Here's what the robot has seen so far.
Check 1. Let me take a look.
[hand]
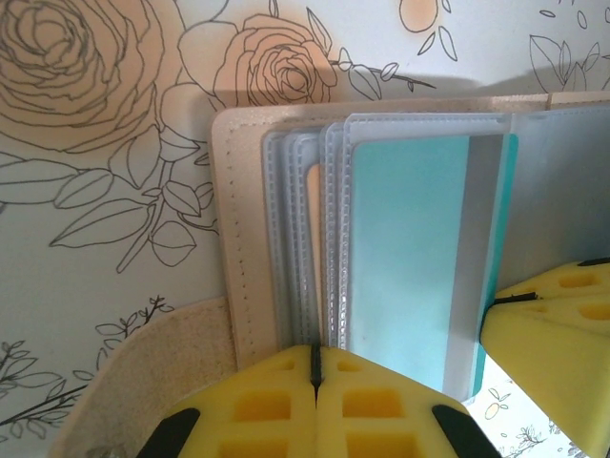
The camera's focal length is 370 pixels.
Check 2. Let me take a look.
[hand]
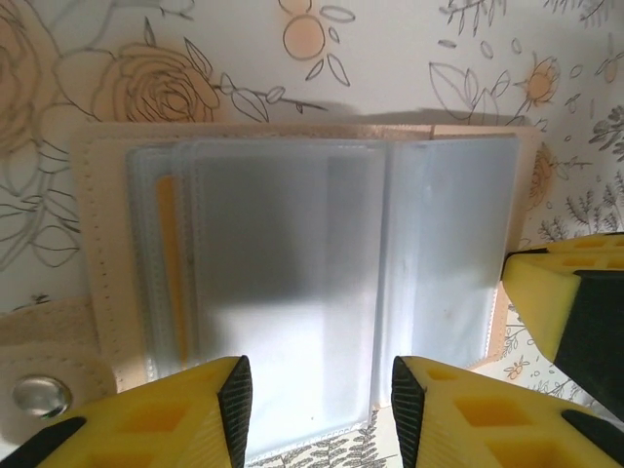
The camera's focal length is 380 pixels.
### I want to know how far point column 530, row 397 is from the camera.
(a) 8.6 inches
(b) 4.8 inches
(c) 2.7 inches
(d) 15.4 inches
(c) 2.7 inches

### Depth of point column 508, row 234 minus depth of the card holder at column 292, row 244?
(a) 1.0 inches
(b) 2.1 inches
(b) 2.1 inches

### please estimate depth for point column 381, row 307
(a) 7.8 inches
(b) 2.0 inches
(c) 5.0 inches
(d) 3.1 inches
(c) 5.0 inches

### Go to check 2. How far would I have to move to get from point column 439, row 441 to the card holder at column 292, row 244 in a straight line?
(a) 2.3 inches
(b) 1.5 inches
(a) 2.3 inches

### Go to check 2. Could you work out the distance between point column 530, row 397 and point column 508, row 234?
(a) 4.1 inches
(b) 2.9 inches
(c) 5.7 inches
(a) 4.1 inches

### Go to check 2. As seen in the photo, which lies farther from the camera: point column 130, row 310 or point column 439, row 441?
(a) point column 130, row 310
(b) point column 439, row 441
(a) point column 130, row 310

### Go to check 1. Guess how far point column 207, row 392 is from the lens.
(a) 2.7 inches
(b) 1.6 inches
(a) 2.7 inches

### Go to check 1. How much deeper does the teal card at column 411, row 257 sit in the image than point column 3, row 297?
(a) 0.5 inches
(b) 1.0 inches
(b) 1.0 inches

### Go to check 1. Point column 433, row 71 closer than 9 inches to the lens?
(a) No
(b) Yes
(b) Yes

